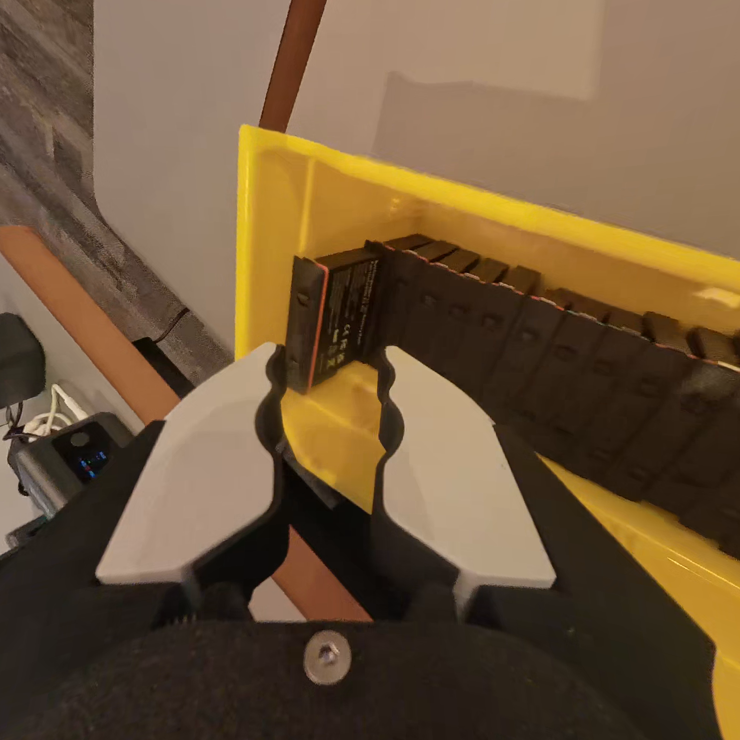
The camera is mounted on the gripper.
Is the surface at (262, 140) nearer to the point the photo was taken from than the surface at (386, 234)?
1) Yes
2) No
=> 1
Depth ordering question: the surface at (312, 34) in front of the surface at (294, 552) relative to the camera?
1) No
2) Yes
=> 2
Which sits in front relative to the camera, the surface at (121, 503) or the surface at (251, 251)?
1) the surface at (251, 251)
2) the surface at (121, 503)
=> 2
How much distance separates the camera from the surface at (187, 293)?
1) 19.1 centimeters
2) 11.4 centimeters
3) 32.0 centimeters
4) 53.4 centimeters
=> 3
distance the surface at (251, 251) and the surface at (294, 552)
1) 10.1 centimeters
2) 37.1 centimeters
3) 19.3 centimeters
=> 3
